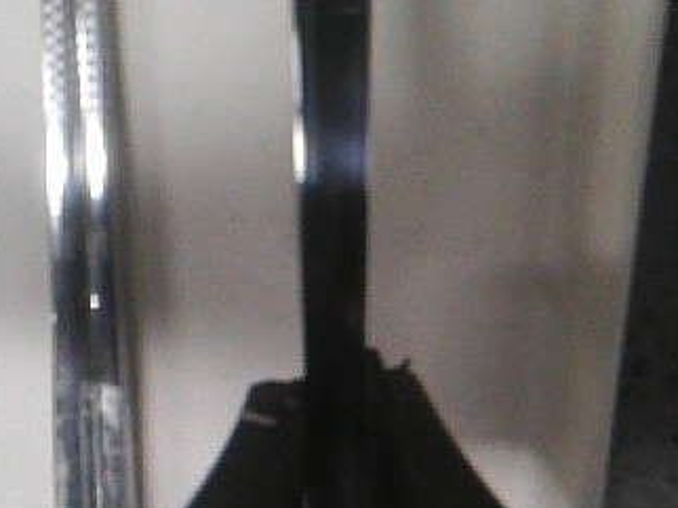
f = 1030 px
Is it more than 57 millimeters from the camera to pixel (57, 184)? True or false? True
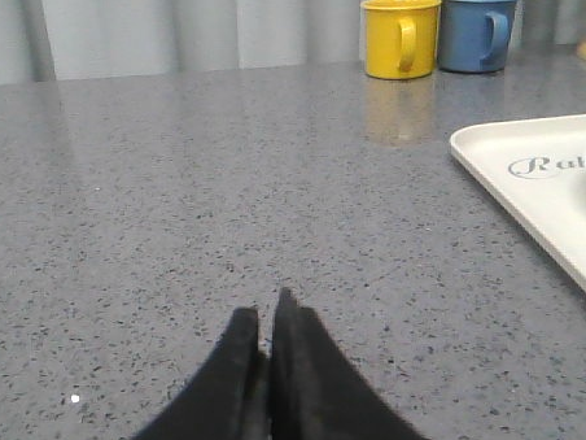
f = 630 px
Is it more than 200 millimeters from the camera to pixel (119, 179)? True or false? True
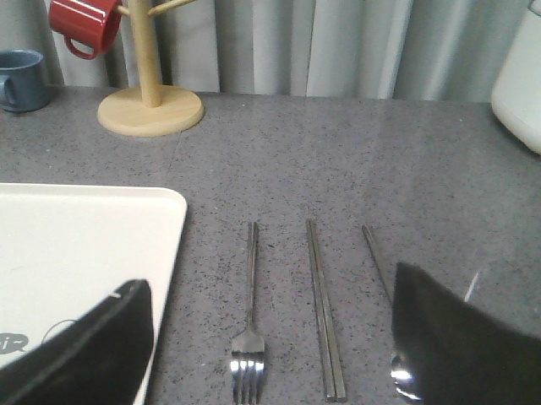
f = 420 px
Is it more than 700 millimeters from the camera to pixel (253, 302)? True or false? False
